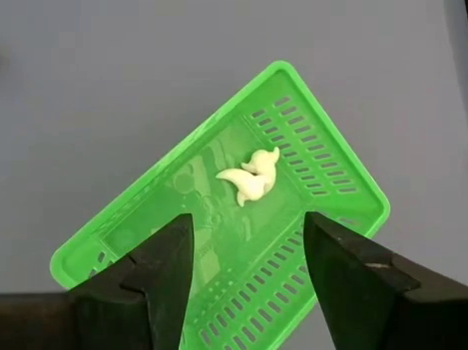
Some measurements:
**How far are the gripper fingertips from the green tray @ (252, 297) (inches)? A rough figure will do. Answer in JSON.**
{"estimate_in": 4}

